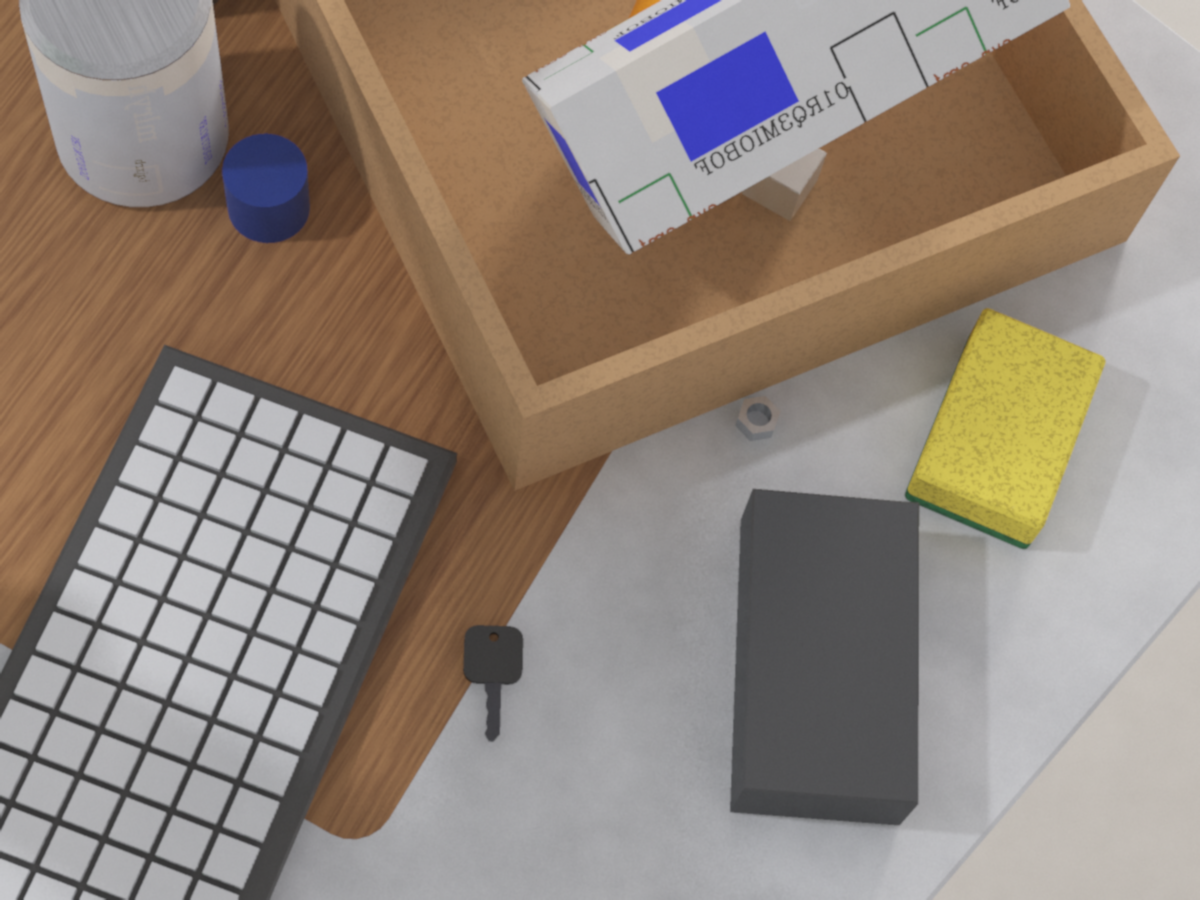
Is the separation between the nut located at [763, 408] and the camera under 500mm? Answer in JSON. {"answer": false}
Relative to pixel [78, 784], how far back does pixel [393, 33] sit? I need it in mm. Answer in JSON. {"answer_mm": 157}
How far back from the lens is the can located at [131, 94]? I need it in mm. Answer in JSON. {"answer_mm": 881}
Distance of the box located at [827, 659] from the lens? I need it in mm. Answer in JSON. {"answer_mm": 876}
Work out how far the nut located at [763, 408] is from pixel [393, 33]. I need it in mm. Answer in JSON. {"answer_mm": 241}
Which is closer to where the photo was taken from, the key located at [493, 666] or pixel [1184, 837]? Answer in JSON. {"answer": "key located at [493, 666]"}
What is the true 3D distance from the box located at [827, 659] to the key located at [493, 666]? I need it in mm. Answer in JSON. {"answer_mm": 133}
